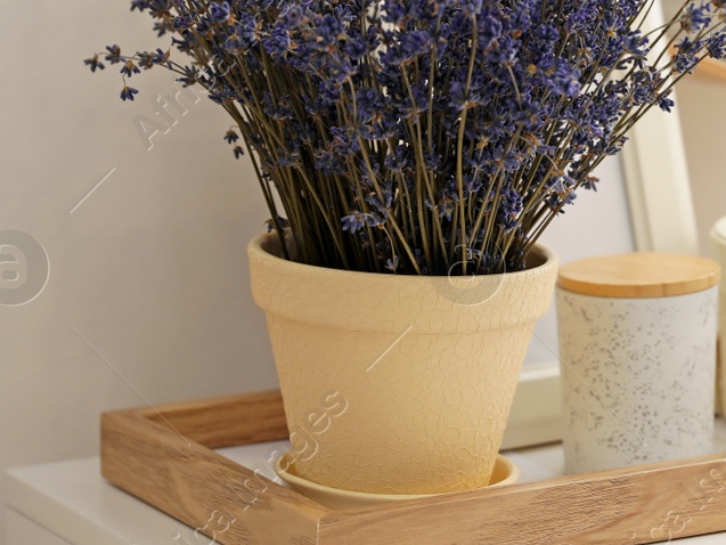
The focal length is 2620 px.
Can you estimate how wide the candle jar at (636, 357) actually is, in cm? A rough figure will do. 6 cm
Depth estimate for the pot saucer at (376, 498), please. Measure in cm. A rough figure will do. 98 cm
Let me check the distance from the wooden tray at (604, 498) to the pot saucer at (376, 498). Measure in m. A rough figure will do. 0.09 m
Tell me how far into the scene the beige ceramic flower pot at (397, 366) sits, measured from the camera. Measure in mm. 973 mm
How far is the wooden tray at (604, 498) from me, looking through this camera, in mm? 1002 mm
